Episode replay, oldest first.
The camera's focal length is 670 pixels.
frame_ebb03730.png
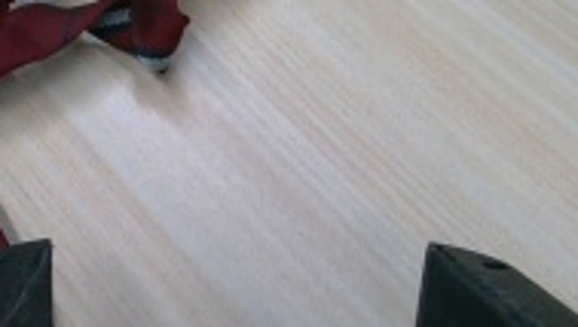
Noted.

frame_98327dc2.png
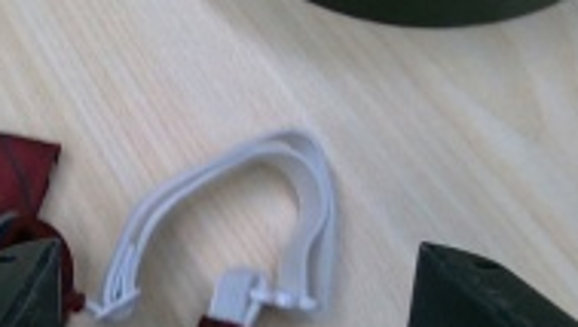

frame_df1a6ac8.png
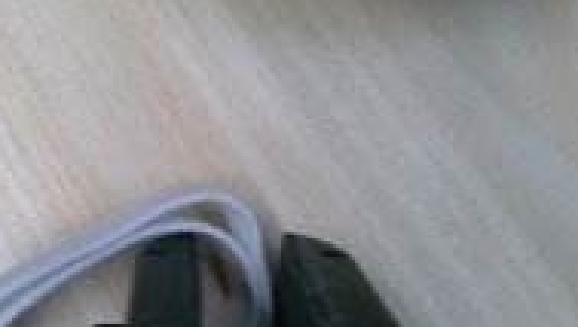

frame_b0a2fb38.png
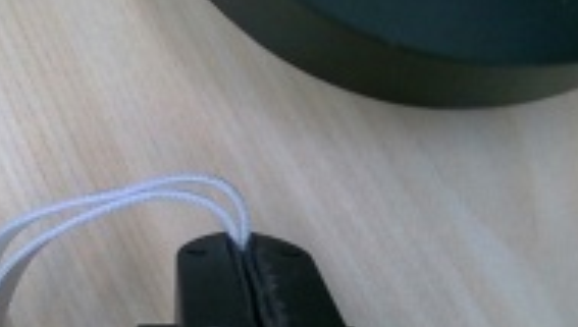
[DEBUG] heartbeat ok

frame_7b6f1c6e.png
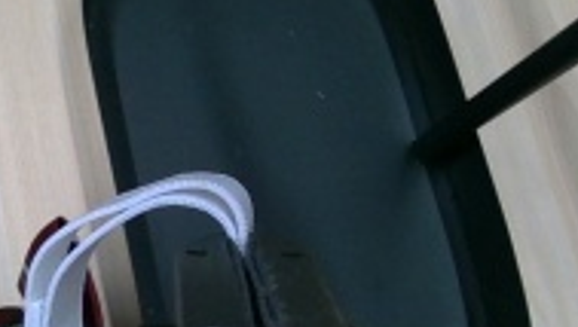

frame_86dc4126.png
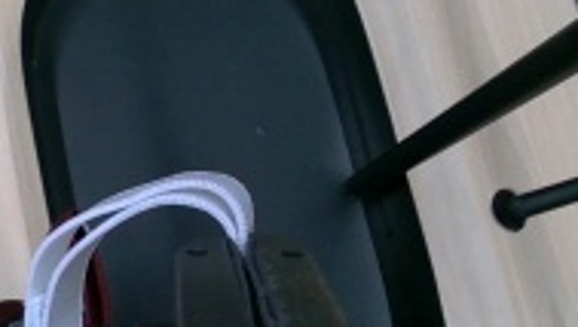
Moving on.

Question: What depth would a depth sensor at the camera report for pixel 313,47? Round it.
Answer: 0.34m.

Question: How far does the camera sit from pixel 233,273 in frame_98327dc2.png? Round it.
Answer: 0.15m.

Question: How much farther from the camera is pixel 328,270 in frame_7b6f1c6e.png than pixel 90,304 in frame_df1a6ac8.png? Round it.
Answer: 0.19m.

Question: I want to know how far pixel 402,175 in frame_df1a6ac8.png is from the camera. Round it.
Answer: 0.12m.

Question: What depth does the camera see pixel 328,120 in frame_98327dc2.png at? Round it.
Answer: 0.18m.

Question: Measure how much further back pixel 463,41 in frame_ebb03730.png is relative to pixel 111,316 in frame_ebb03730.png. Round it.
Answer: 0.05m.

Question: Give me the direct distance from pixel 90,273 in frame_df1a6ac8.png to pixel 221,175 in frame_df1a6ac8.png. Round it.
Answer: 0.03m.

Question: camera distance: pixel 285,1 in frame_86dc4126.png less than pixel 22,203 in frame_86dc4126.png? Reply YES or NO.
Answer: NO.

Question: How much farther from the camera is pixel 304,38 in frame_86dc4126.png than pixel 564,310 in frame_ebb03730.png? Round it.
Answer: 0.26m.

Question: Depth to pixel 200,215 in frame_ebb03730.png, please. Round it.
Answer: 0.14m.

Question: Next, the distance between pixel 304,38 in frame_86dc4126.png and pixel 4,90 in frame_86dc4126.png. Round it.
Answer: 0.15m.

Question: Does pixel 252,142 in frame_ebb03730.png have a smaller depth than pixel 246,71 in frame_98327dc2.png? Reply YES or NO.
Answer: YES.

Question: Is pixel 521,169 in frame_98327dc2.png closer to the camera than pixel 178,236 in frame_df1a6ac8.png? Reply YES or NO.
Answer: NO.

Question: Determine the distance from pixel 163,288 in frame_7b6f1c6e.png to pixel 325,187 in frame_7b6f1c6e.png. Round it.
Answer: 0.09m.

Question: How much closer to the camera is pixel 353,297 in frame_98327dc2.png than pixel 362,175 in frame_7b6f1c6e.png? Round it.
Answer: 0.15m.

